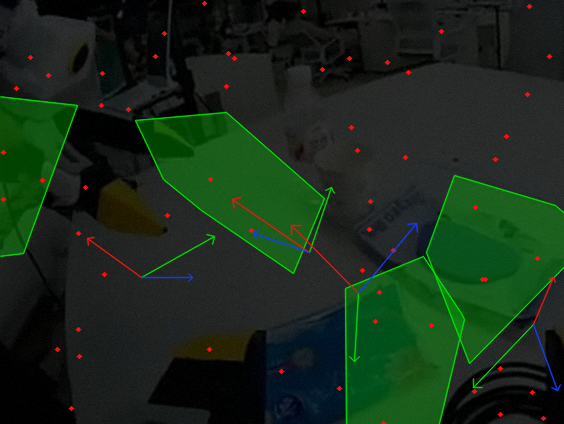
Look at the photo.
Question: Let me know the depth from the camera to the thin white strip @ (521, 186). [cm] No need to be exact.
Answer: Approx. 39 cm.

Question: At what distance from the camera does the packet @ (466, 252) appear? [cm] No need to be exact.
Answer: Approx. 31 cm.

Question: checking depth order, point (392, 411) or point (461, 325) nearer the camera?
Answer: Point (392, 411).

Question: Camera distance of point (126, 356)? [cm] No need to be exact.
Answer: Approx. 33 cm.

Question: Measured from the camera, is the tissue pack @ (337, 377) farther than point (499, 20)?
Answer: Nope.

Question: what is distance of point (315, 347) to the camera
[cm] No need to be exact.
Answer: Approx. 25 cm.

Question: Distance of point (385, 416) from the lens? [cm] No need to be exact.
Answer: Approx. 22 cm.

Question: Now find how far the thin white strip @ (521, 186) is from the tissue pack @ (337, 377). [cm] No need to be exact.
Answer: Approx. 35 cm.

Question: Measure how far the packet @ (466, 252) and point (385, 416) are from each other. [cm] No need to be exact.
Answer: Approx. 18 cm.

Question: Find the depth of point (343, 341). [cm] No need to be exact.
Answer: Approx. 25 cm.

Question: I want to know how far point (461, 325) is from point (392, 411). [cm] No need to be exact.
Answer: Approx. 10 cm.

